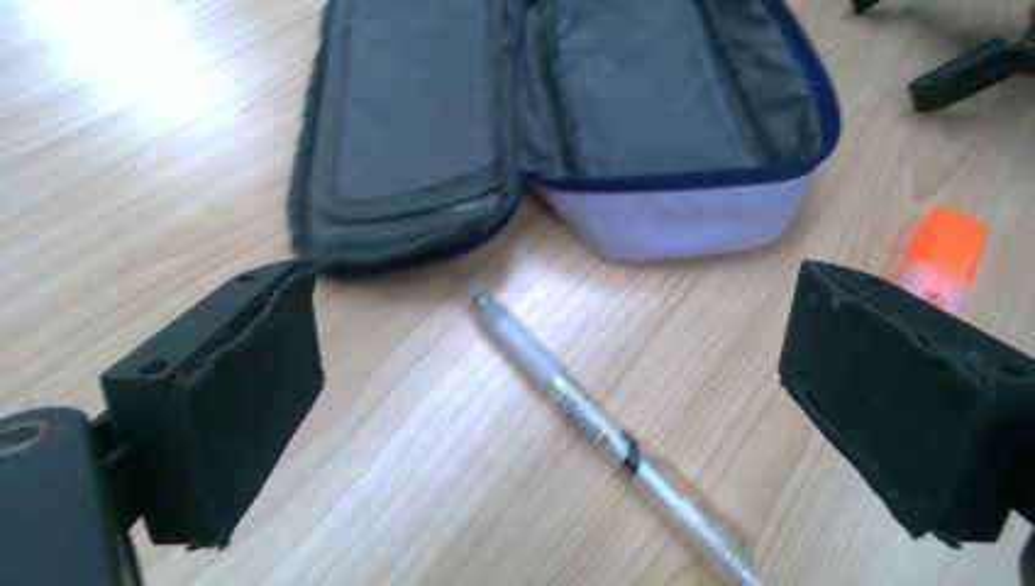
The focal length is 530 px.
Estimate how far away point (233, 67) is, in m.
0.292
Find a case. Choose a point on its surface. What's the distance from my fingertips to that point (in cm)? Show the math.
Where the fingertips would meet: pixel (564, 302), depth ~ 11.2 cm
Case: pixel (648, 108), depth ~ 27.3 cm
Ahead = object depth - fingertip depth = 27.3 - 11.2 = 16.1 cm
Right of the fingertips ~ 5.8 cm
Down from the fingertips ~ -9.7 cm
Distance = sqrt(ahead**2 + right**2 + down**2) = sqrt(16.1**2 + 5.8**2 + (-9.7)**2) = 19.7 cm
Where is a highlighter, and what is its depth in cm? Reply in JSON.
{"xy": [943, 257], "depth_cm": 22.2}
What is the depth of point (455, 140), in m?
0.225
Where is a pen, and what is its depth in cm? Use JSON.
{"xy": [699, 523], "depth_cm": 17.3}
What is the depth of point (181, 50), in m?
0.298
